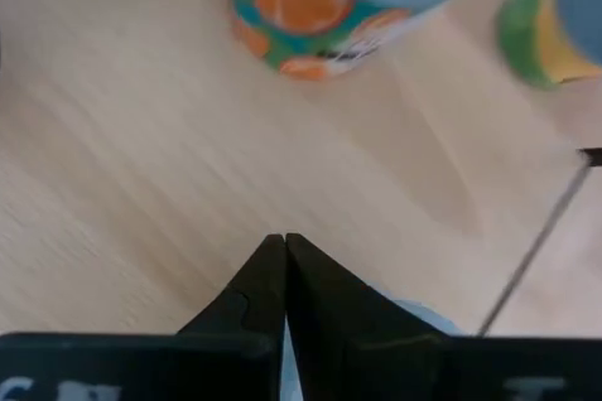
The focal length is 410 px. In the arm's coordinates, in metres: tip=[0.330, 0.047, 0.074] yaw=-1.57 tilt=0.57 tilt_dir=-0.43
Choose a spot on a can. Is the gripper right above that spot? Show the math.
Can: at (569, 20)
Spot straight below the gripper: (241, 248)
Offset right in the picture ≈ 0.171 m
Offset up in the picture ≈ 0.114 m
Picture right, in the arm's axes = (cos(yaw), sin(yaw)) = (cos(-1.57), sin(-1.57)) = (0.001, -1.000)
Picture up, in the arm's axes = (-sin(yaw), cos(yaw)) = (1.000, 0.001)
Move = offset right · picture right + offset up · picture up = 0.171 · (0.001, -1.000) + 0.114 · (1.000, 0.001) = (0.114, -0.171) m
New position = tip + move = (0.330, 0.047) + (0.114, -0.171) = (0.444, -0.124) m
Length of the move = √(0.114² + (-0.171)²) = 0.206 m
Lined up (within 0.02 m)? 0.206 ≥ 0.02, so no
